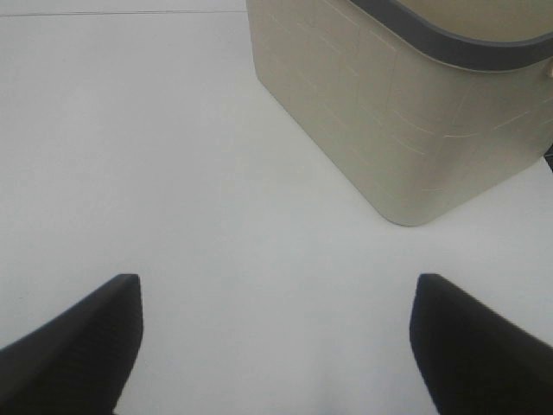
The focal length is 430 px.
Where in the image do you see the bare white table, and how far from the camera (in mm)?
(174, 174), 477 mm

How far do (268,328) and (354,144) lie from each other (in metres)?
0.19

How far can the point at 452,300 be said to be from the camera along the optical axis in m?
0.10

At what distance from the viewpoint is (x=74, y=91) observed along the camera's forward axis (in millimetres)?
570

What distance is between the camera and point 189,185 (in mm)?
467

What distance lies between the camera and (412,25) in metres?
0.27

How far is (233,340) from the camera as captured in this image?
360 millimetres

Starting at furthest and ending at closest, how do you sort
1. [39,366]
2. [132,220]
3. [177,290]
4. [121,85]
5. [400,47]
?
[121,85] > [132,220] > [177,290] > [400,47] > [39,366]

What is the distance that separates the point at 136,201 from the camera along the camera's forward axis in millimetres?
454

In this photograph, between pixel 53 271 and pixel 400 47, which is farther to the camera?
pixel 53 271

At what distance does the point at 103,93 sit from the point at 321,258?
1.200 ft

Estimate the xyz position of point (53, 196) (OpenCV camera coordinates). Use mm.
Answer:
(-235, 4, 458)

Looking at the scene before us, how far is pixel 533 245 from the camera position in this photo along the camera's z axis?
414mm

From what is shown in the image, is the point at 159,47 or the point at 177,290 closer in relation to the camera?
the point at 177,290

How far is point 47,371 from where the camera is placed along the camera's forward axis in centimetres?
7.3

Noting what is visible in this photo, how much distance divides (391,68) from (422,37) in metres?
0.04

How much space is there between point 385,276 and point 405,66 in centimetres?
19.1

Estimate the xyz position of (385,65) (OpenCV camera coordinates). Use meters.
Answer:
(0.079, -0.092, 0.315)
